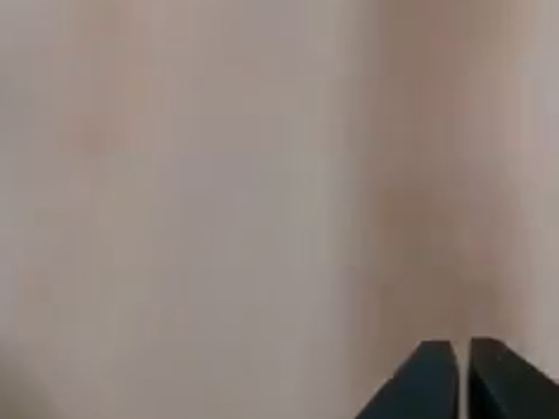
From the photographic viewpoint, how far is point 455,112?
0.187m

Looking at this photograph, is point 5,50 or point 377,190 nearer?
point 377,190

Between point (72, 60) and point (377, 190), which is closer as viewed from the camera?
point (377, 190)

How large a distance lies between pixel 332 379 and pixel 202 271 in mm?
41

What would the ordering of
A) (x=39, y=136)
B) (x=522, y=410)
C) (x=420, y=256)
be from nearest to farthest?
(x=522, y=410), (x=420, y=256), (x=39, y=136)

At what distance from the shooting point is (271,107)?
0.196m

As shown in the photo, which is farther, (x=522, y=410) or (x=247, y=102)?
(x=247, y=102)

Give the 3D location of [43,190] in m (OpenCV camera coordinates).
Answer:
(-0.057, -0.004, 0.201)

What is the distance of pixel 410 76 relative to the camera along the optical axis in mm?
191

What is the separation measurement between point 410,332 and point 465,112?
56 millimetres

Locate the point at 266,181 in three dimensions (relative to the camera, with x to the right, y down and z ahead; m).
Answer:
(-0.003, -0.007, 0.191)

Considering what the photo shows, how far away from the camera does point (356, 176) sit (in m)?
0.187

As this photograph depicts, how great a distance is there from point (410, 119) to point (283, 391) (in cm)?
7.2

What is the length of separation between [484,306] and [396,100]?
0.182ft

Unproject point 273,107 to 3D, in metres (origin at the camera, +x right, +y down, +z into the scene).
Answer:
(-0.001, -0.025, 0.196)

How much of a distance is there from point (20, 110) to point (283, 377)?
9.6cm

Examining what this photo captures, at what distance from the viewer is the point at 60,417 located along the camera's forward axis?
18.6cm

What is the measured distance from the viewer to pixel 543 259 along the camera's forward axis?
17.4cm

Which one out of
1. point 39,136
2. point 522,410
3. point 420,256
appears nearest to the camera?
point 522,410

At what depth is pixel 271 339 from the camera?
18.1 centimetres

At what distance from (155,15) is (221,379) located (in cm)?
9.5

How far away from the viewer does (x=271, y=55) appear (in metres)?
0.199

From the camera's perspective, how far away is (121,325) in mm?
189
